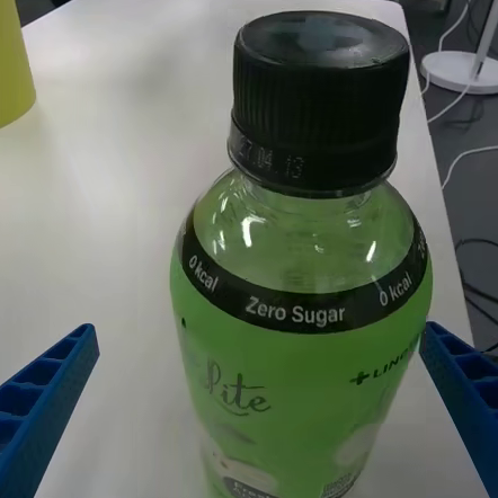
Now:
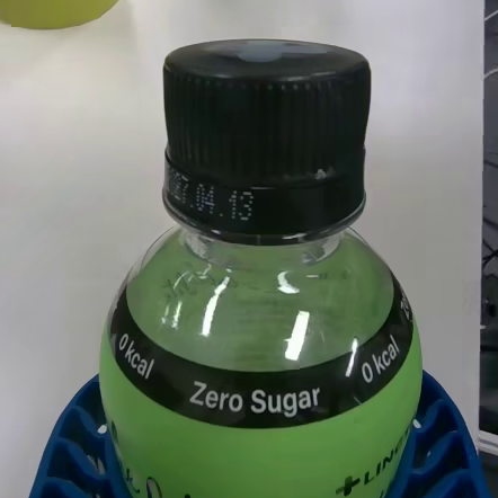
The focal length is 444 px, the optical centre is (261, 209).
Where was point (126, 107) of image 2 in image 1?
[18, 203]
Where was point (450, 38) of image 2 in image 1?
hidden
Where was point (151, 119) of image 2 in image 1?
[45, 212]
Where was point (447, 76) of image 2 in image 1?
hidden
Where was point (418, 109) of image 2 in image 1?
hidden
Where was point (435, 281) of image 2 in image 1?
hidden
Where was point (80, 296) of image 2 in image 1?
out of view
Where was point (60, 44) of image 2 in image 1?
out of view
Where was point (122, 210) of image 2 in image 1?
out of view
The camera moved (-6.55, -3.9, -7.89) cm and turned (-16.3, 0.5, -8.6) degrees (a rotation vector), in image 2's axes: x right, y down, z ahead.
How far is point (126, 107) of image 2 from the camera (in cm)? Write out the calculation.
In image 1: (18, 203)
Lens distortion: small
With the camera's turn undone = (18, 203) rotated by (16.3, -0.5, 8.6) degrees = (12, 33)
Disparity in x = 12 − 126 = -114 px
Pixels from centre = 12 − 261 = -249 px
Depth = (focal length × move right − pixels from centre × move ahead) ÷ disparity = (444 × (-6.55) − (-249) × (-7.89)) ÷ (-114) = (-2908.2 − 1964.61) ÷ (-114) = -4872.81 ÷ (-114) = 42.7 cm
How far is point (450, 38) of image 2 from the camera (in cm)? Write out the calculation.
In image 1: hidden, so can't triangulate
Estimated depth ≈ 55.6 cm
